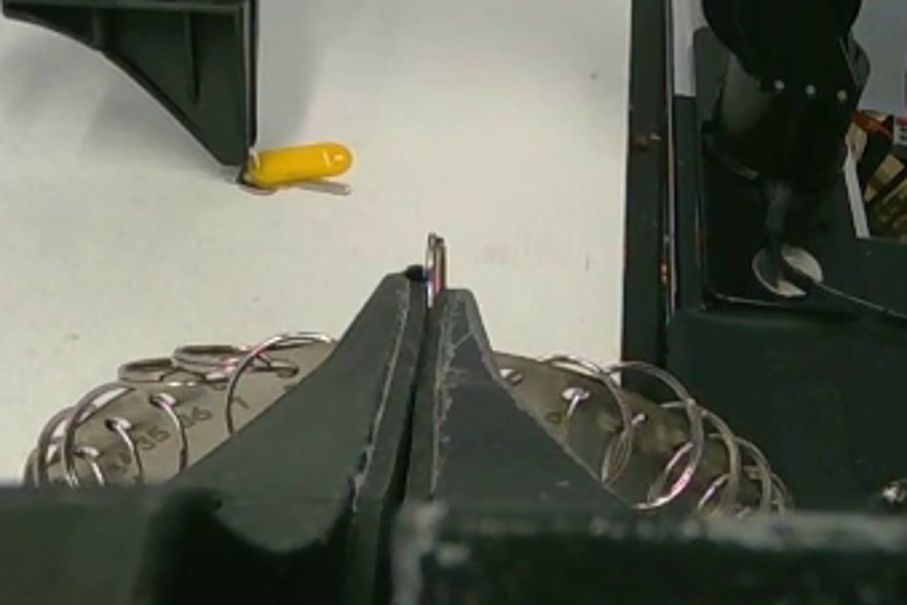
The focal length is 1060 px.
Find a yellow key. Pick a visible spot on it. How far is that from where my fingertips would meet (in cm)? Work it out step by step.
Where the fingertips would meet: pixel (429, 307), depth ~ 14.9 cm
Yellow key: pixel (290, 167), depth ~ 49.1 cm
Ahead = object depth - fingertip depth = 49.1 - 14.9 = 34.2 cm
Right of the fingertips ~ -7.6 cm
Down from the fingertips ~ -2.6 cm
Total distance = sqrt(ahead**2 + right**2 + down**2) = sqrt(34.2**2 + (-7.6)**2 + (-2.6)**2) = 35.1 cm
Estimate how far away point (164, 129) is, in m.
0.518
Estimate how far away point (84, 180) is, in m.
0.490
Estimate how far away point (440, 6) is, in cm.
60.2
